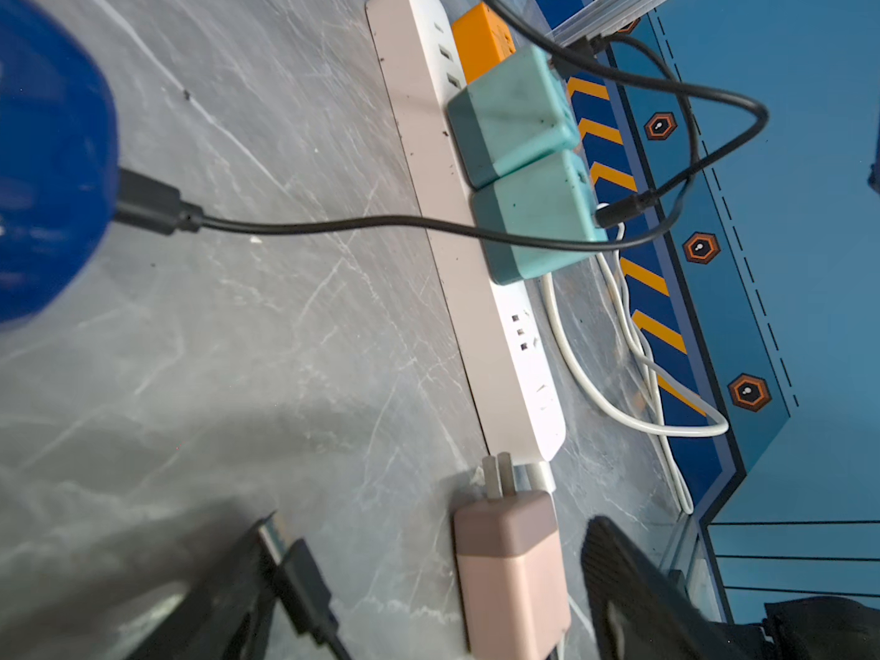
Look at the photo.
Query: In the gripper's frame, what is the left/right and up/down move toward the loose black plug at (304, 583)?
Result: 3 cm left and 0 cm down
Query: Tell me how far into the scene the loose black plug at (304, 583) sits, measured from the camera.
Result: about 9 cm
